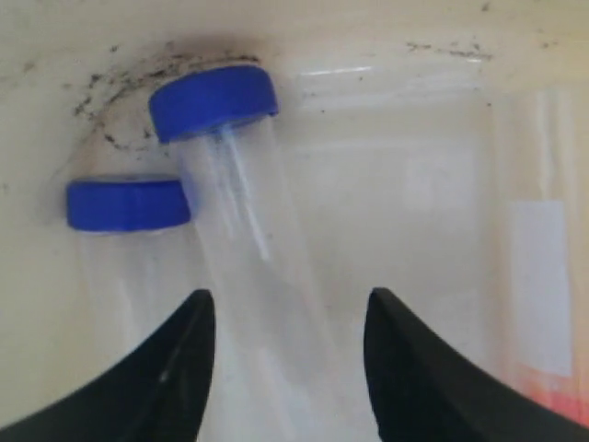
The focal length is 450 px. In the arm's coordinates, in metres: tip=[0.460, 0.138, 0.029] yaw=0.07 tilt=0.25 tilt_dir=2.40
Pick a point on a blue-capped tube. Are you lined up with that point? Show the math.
Blue-capped tube: pixel (241, 221)
Going straight down, the gripper lands at: (307, 277)
Offset right in the image ≈ -0.023 m
Offset up in the image ≈ 0.019 m
Image right, in the arm's axes = (cos(yaw), sin(yaw)) = (cos(0.07), sin(0.07)) = (0.998, 0.070)
Image up, in the arm's axes = (-sin(yaw), cos(yaw)) = (-0.070, 0.998)
Move = offset right · image right + offset up · image up = -0.023 · (0.998, 0.070) + 0.019 · (-0.070, 0.998) = (-0.024, 0.017) m
New position = tip + move = (0.460, 0.138) + (-0.024, 0.017) = (0.436, 0.155) m
Distance to move = √((-0.024)² + 0.017²) = 0.029 m
Lined up (within 0.02 m)? 0.029 ≥ 0.02, so no
